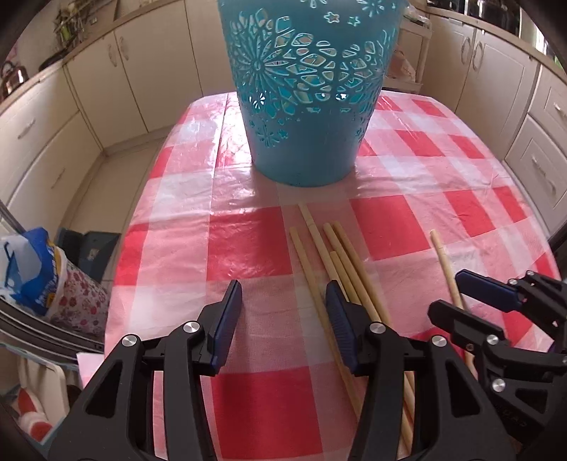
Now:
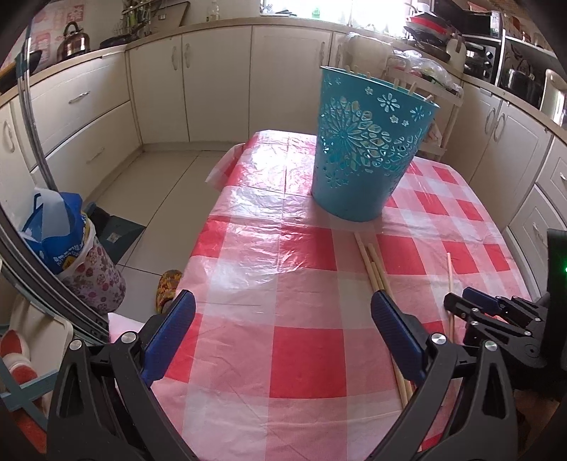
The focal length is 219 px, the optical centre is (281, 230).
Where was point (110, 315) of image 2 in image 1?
[80, 356]
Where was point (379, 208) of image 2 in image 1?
[349, 160]
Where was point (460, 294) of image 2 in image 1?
[478, 268]
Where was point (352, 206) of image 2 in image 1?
[306, 168]
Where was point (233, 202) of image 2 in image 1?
[152, 201]
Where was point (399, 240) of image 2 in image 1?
[385, 202]
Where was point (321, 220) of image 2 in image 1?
[266, 197]
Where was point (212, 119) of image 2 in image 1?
[165, 103]
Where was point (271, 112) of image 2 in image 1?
[224, 80]
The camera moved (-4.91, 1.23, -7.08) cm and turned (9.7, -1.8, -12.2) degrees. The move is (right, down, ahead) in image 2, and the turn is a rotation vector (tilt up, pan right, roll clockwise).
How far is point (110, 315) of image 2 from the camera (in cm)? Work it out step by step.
Match in image 1: (80, 356)
Lens distortion: too large to triangulate
Depth by eye ≈ 19.2 cm
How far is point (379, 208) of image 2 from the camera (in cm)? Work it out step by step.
Match in image 1: (349, 160)
Lens distortion: too large to triangulate
Depth by eye ≈ 24.3 cm
